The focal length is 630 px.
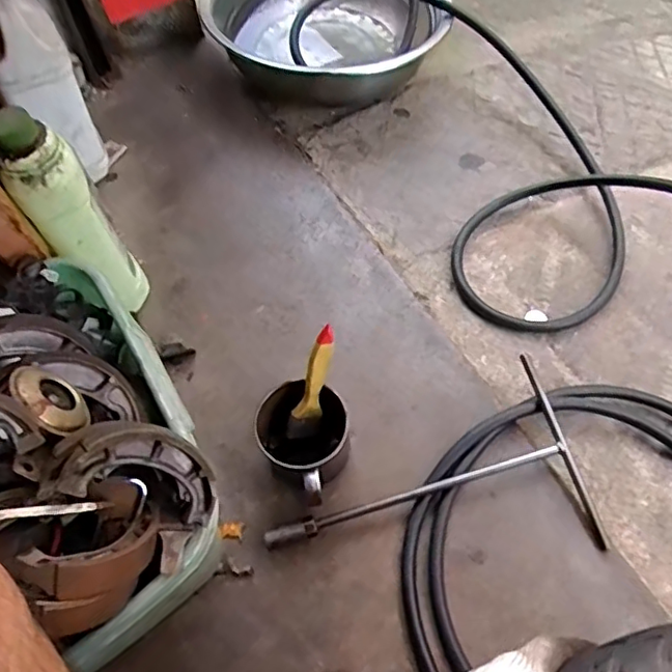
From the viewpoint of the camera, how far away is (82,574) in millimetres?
396

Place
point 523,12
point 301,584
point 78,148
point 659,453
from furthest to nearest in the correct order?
point 523,12 > point 78,148 > point 659,453 > point 301,584

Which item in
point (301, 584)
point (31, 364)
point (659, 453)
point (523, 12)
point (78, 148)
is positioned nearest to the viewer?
point (31, 364)

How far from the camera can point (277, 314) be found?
0.726 metres

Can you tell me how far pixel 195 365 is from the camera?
69.7 cm

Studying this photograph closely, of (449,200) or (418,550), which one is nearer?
(418,550)

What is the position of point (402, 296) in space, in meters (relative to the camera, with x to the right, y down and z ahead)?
(0.078, -0.047, 0.732)

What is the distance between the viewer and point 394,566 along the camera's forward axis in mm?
583

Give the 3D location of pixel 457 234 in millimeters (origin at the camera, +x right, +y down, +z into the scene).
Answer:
(152, -126, 782)

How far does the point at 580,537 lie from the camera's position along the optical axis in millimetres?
585

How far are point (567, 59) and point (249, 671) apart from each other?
40.37 inches

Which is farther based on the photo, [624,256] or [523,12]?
[523,12]

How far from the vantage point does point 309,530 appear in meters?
0.581

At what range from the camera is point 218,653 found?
0.558m

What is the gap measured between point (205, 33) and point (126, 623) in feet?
2.705

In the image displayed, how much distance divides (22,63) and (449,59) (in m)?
0.636

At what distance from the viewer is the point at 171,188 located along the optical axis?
82.5 cm

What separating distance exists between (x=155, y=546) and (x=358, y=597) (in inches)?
8.80

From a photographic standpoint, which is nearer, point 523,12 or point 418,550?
point 418,550

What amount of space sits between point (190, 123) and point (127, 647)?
660 millimetres

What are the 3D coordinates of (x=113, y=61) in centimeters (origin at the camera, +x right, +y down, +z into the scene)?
(-33.1, -40.9, 93.2)

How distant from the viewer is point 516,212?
2.659ft

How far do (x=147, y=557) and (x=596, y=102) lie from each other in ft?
3.014
